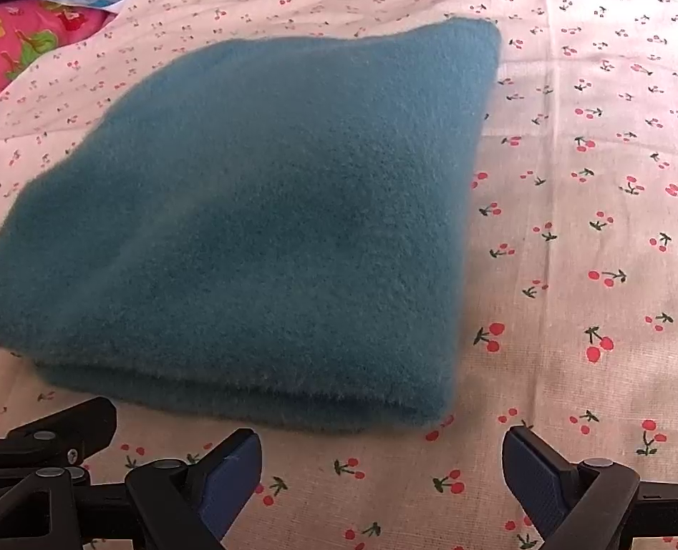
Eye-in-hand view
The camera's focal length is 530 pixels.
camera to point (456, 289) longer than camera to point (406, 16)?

no

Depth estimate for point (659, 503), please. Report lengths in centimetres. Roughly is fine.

approx. 7 cm

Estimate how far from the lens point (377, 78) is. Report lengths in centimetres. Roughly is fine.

approx. 26 cm

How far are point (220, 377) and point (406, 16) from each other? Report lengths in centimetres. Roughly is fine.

approx. 42 cm

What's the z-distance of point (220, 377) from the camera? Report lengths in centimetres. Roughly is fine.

approx. 19 cm

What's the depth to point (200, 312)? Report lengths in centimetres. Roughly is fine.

approx. 19 cm

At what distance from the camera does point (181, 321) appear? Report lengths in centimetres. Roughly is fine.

approx. 19 cm

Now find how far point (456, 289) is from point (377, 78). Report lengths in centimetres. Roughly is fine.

approx. 12 cm

